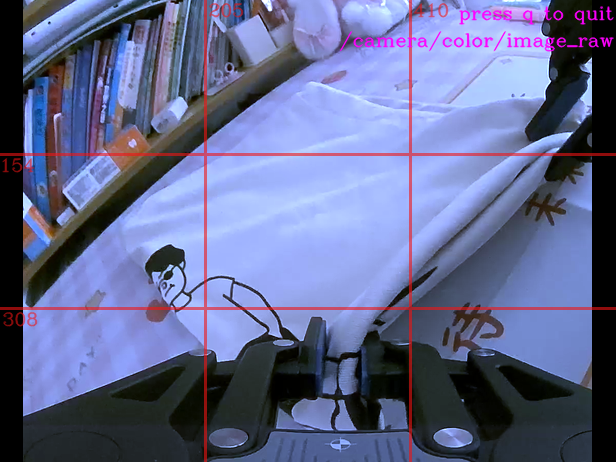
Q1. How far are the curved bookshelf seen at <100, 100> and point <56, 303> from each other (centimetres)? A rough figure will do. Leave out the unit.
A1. 31

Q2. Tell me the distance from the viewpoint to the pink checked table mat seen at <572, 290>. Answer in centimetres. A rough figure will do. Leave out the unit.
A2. 15

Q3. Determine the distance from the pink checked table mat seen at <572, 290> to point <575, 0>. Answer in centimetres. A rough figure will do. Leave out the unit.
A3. 15

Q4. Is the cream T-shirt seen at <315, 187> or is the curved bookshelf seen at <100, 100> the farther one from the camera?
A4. curved bookshelf

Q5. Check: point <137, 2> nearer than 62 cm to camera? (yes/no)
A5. yes

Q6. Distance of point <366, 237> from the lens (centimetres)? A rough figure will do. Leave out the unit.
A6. 22

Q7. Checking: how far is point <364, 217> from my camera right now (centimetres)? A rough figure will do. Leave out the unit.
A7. 23

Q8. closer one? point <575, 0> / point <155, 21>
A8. point <575, 0>

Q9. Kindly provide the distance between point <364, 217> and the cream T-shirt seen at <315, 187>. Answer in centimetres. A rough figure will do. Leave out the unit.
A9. 6

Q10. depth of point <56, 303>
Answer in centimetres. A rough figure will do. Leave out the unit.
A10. 42

